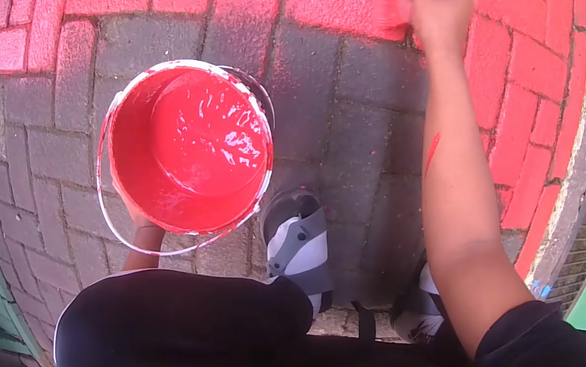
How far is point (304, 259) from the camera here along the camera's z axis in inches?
19.36

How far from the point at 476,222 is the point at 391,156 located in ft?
0.769

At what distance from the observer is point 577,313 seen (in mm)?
701

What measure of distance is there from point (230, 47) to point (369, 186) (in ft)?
1.054

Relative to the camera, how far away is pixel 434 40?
279mm

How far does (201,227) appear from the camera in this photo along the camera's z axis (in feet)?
1.064

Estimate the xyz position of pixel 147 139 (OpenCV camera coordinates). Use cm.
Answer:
(-19.9, -5.5, 37.4)

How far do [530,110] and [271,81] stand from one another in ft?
1.693

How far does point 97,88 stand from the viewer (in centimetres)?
43.9

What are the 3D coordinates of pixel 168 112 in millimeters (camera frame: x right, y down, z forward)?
(-168, -90, 374)

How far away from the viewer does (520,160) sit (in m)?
0.504

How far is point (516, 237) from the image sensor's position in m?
0.567

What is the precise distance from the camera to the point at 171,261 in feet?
1.814

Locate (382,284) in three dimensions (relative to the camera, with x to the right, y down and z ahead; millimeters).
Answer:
(178, 210, 581)

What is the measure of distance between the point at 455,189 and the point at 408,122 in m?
0.213

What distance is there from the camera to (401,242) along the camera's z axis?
54.7 cm

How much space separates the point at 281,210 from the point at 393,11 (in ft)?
1.164

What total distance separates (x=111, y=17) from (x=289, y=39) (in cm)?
32.1
